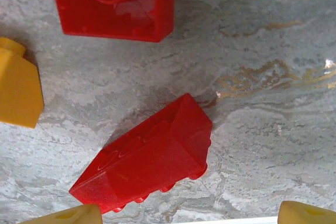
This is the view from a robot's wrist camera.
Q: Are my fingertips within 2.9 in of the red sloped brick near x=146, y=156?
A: Yes.
